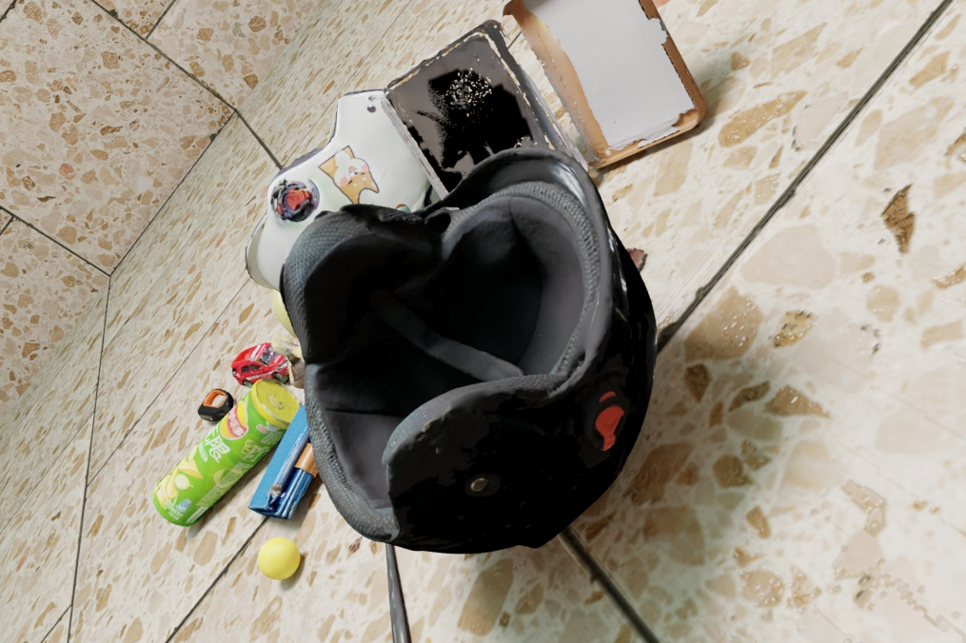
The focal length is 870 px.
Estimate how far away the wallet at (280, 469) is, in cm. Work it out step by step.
Edges: (305, 405), (252, 511)
Real span across the view: about 12.9 cm
Span in the image = sqrt((305 - 252)^2 + (511 - 405)^2) = 119 px
Depth = focal length * real span / span in the image = 870 * 12.9 / 119 = 94.3 cm
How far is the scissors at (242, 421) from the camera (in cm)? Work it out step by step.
Edges: (285, 388), (217, 461)
Real span across the view: about 13.8 cm
Span in the image = sqrt((285 - 217)^2 + (461 - 388)^2) = 100 px
Depth = focal length * real span / span in the image = 870 * 13.8 / 100 = 120.1 cm
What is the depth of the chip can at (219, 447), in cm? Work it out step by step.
Edges: (288, 390), (164, 519)
Real span across the view: about 21.8 cm
Span in the image = sqrt((288 - 164)^2 + (519 - 390)^2) = 179 px
Depth = focal length * real span / span in the image = 870 * 21.8 / 179 = 106.0 cm
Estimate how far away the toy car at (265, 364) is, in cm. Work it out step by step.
Edges: (231, 364), (300, 360)
Real span across the view: about 9.2 cm
Span in the image = sqrt((300 - 231)^2 + (364 - 360)^2) = 69 px
Depth = focal length * real span / span in the image = 870 * 9.2 / 69 = 116.0 cm
